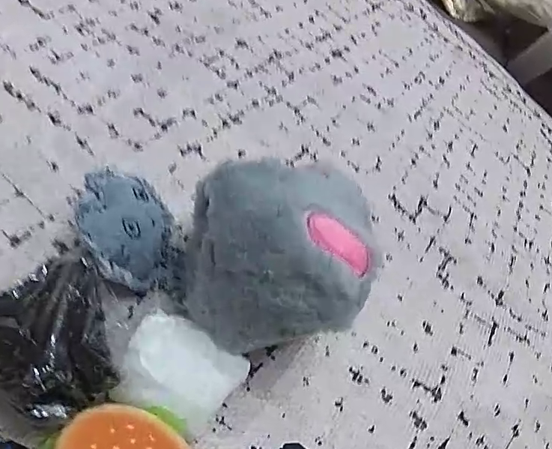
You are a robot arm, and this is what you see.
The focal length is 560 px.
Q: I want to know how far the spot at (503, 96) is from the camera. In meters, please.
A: Estimated at 0.575m.
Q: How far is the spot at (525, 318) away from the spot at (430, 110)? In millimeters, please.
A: Straight line: 198mm.
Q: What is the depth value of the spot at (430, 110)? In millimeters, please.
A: 466mm, roughly.
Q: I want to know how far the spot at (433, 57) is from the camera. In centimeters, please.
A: Its depth is about 54.6cm.
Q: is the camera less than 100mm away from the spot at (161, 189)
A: Nope.
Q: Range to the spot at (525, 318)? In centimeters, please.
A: It's 35.0cm away.
